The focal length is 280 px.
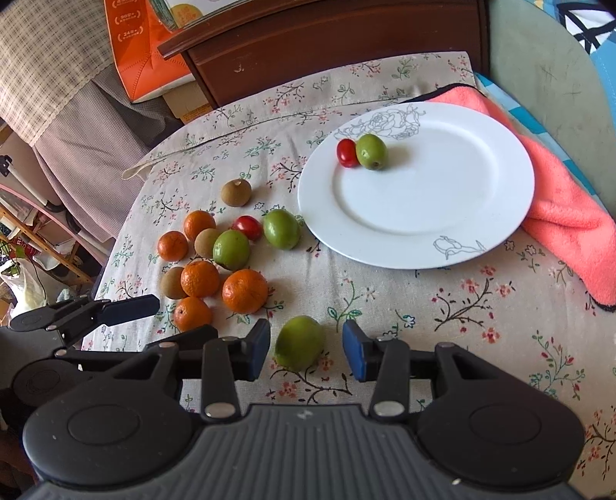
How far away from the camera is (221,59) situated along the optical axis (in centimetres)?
33.1

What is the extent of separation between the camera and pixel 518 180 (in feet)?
0.54

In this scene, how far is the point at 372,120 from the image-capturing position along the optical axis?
0.27 meters

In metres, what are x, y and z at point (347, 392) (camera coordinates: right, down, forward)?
(0.026, 0.079, 0.156)

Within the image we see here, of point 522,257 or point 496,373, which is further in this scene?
point 522,257

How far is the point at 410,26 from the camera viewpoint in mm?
276

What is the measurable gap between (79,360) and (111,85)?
1.874ft

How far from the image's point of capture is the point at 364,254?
0.19 meters

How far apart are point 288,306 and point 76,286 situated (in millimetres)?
958

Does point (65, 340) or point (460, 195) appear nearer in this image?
point (65, 340)

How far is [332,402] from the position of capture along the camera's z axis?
0.15 metres

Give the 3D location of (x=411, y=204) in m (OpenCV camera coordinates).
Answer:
(0.083, -0.042, 0.207)

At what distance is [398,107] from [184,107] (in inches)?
18.09

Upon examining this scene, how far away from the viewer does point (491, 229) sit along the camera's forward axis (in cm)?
15.7

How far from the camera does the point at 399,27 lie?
28.0 centimetres

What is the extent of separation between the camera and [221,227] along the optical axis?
273 mm

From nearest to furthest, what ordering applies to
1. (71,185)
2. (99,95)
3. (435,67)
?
(435,67) < (99,95) < (71,185)

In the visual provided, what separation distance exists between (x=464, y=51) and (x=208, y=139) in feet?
1.35

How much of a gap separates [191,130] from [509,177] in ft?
1.42

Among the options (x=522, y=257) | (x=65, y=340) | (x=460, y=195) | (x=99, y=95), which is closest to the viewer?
(x=65, y=340)

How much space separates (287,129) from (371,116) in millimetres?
114

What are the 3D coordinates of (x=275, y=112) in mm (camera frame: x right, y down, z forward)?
(-39, -206, 365)
